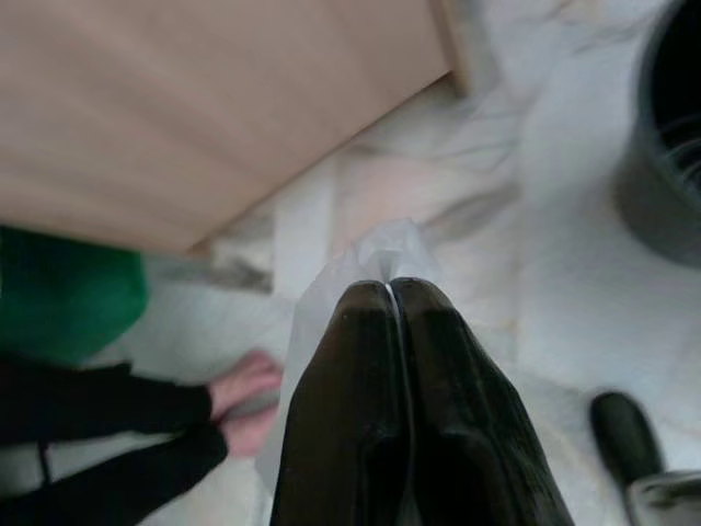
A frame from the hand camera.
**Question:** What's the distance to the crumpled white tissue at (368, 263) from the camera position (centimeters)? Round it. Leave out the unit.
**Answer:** 12

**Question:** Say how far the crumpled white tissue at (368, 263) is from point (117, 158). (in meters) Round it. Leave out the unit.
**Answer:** 0.52

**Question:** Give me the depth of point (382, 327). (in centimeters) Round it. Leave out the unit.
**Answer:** 7

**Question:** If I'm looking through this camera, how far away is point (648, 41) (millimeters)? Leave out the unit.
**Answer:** 380

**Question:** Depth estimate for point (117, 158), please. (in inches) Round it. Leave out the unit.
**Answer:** 21

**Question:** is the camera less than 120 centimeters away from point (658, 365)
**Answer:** yes

